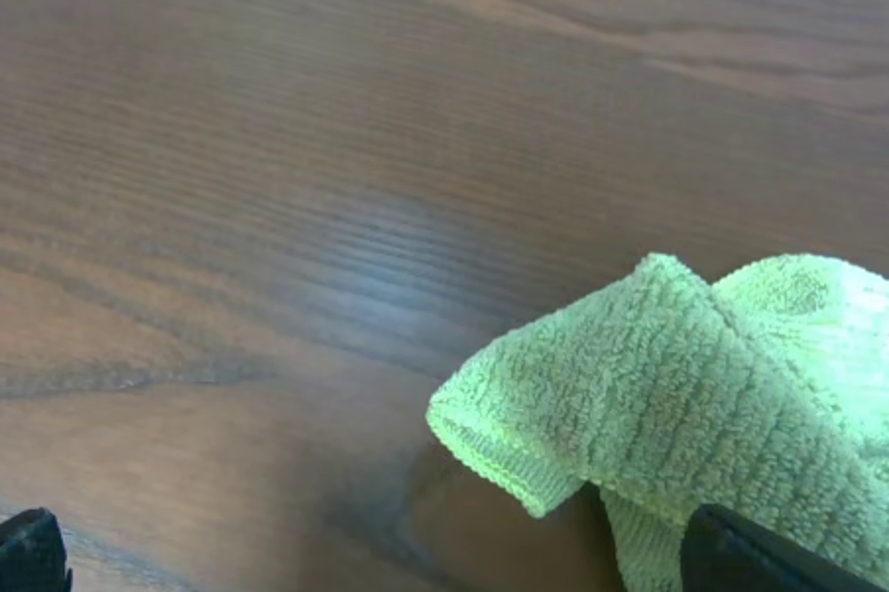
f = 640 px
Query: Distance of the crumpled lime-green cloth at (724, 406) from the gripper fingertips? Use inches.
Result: 3.1 inches.
